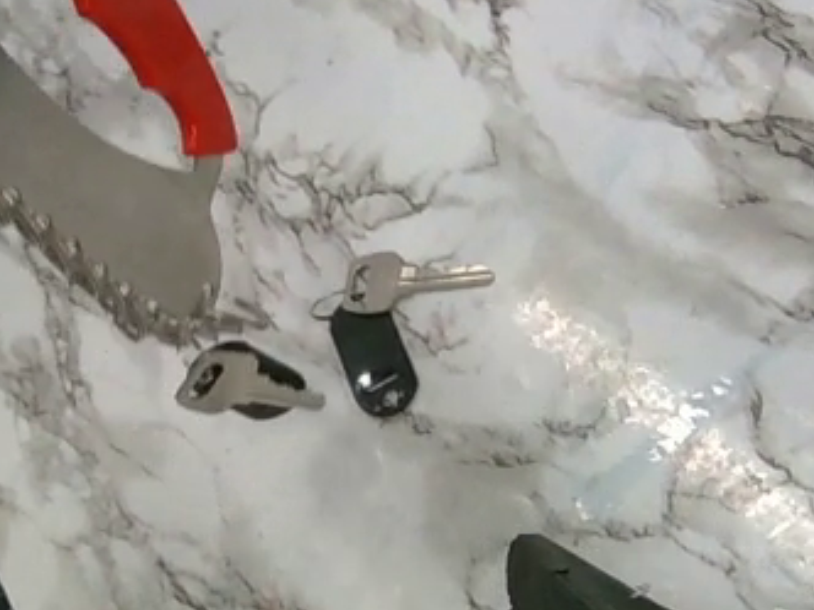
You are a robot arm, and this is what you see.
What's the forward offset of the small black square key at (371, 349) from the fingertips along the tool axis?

15.2 cm

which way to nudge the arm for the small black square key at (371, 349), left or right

right

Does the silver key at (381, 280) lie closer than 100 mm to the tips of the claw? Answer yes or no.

no

